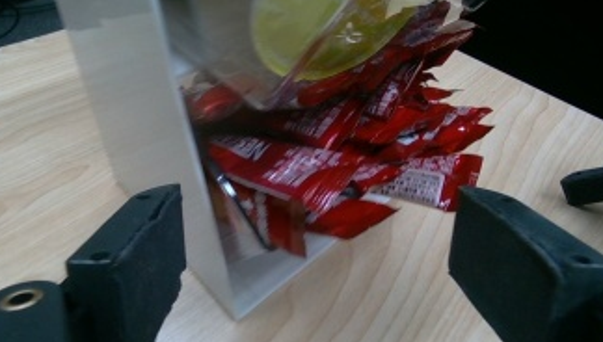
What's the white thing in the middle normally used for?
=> Holding or storing small items
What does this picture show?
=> A wrist or gripper camera view of a white open container stuffed with small shiny red packets on a wood-grain table, with dark gripper jaws at the left and right.
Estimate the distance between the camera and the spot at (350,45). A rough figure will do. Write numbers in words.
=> one hundred twenty-two millimetres
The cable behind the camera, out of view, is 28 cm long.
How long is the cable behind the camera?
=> 28 cm
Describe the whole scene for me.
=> A white open-sided container stands on a light wood-grain surface, with a messy pile of red printed packets sticking out of it. Something yellow-green and shiny sits near the top of the pile. Two dark gripper jaws come in from the lower left and right, and the background at top right is black.
